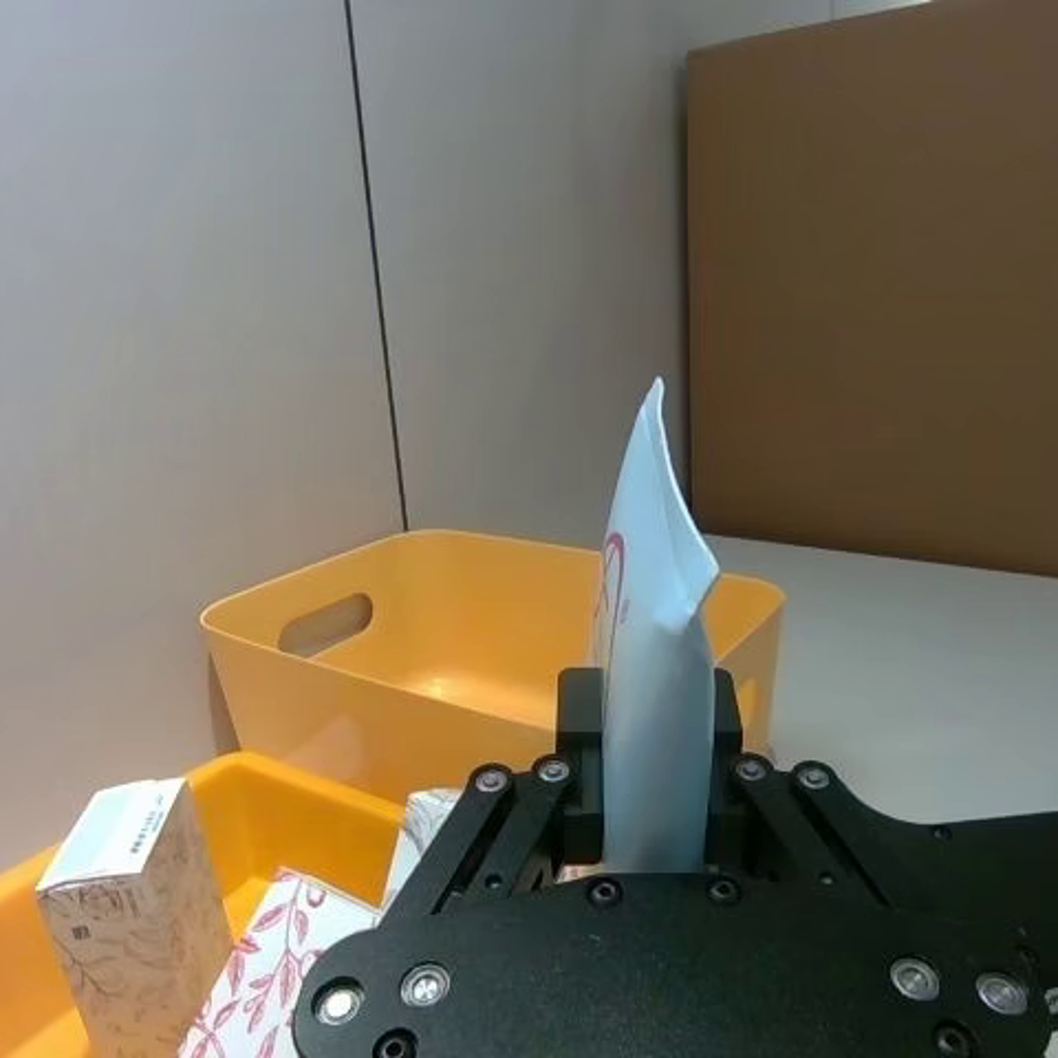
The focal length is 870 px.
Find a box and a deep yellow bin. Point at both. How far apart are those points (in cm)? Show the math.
Box: pixel (128, 893), depth ≈ 29.7 cm
Deep yellow bin: pixel (375, 651), depth ≈ 60.9 cm
Difference in the image plane ≈ 4.2 cm
Depth difference = 60.9 − 29.7 = 31.2 cm
Distance = √(difference in the image plane² + depth difference²) = √(4.2² + 31.2²) = 31.5 cm
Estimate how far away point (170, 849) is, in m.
0.33
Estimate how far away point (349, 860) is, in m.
0.40
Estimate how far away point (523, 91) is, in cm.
68.5
